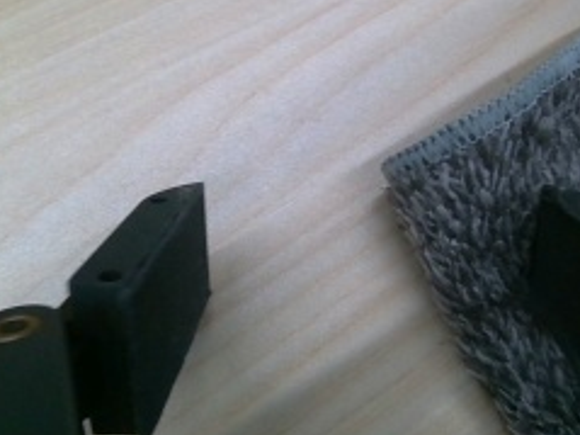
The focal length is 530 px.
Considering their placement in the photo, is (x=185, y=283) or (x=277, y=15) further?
(x=277, y=15)

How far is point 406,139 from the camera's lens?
0.125m

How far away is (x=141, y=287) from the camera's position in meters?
0.069

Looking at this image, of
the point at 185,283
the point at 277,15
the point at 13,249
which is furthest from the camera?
the point at 277,15

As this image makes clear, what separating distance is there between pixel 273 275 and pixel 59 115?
6.3cm

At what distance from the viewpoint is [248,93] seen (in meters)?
0.128

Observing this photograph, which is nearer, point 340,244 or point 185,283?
point 185,283

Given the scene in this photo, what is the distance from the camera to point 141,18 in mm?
134

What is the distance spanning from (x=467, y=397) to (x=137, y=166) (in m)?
0.087

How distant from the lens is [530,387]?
3.43 inches

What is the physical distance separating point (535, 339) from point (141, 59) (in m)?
0.107

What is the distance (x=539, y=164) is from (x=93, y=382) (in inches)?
3.30

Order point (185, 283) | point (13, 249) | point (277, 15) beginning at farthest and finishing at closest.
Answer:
1. point (277, 15)
2. point (13, 249)
3. point (185, 283)

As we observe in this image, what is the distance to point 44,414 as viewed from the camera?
0.053 m

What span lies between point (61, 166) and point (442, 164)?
8.3cm

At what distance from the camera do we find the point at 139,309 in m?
0.069

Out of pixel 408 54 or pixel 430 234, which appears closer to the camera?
pixel 430 234

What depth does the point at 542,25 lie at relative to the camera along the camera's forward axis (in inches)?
5.43

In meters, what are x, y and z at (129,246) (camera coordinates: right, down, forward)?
(-0.022, 0.004, 0.075)

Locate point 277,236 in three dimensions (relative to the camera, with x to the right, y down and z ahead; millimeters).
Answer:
(-2, 4, 117)

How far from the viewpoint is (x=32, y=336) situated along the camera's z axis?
6.5 cm

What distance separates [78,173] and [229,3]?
5.8cm

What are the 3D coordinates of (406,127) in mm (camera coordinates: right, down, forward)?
(29, -22, 127)
